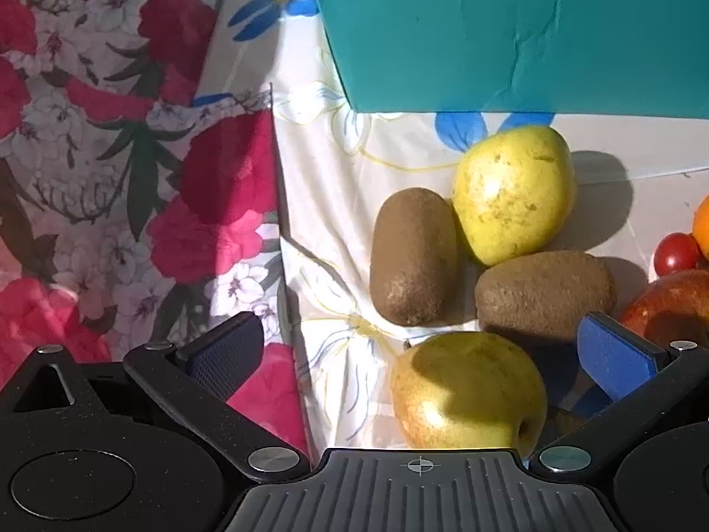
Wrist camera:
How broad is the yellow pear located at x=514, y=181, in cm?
around 6.0 centimetres

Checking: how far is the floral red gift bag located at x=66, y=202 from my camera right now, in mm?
around 244 millimetres

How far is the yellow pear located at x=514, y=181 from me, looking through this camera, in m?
around 0.221 metres

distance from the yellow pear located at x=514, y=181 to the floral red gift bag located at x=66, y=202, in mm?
around 257 millimetres

